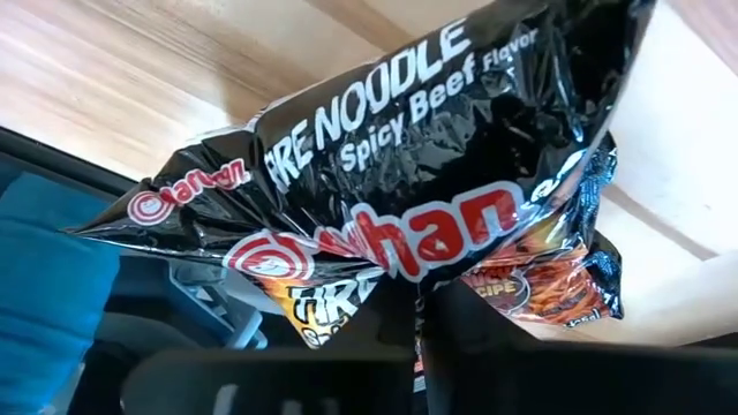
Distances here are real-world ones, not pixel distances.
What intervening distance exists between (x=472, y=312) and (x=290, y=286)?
0.058 metres

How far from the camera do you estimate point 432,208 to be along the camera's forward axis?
7.8 centimetres

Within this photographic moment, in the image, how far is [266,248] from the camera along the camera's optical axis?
0.101 meters

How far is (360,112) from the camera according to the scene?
0.253 feet

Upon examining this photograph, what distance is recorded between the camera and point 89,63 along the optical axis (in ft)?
0.353

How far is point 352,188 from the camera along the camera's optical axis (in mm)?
83

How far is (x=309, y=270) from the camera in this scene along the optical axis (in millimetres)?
104

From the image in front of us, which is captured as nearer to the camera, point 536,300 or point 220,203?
point 220,203

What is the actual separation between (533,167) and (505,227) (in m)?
0.014

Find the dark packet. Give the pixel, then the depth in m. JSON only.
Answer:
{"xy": [406, 167], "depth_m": 0.076}

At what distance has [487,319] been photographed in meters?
0.069

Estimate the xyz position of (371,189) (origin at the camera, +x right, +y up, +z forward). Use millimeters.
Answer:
(-1, 5, 81)

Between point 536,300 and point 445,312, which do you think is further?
point 536,300

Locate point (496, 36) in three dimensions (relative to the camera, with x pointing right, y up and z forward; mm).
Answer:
(21, 30, 64)

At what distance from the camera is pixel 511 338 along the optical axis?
2.46 inches
